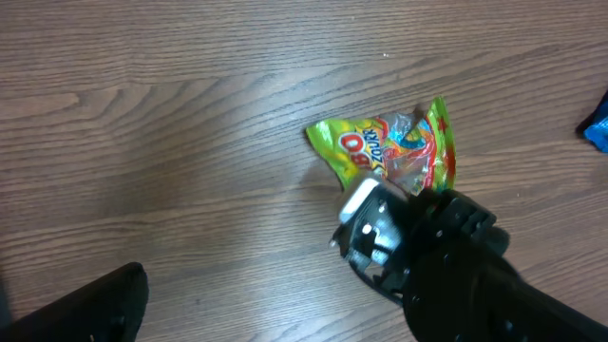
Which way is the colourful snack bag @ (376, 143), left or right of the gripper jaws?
Right.
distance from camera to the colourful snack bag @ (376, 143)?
About 340 millimetres.
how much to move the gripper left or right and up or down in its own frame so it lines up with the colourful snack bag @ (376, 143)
78 millimetres to the right; 50 millimetres down.
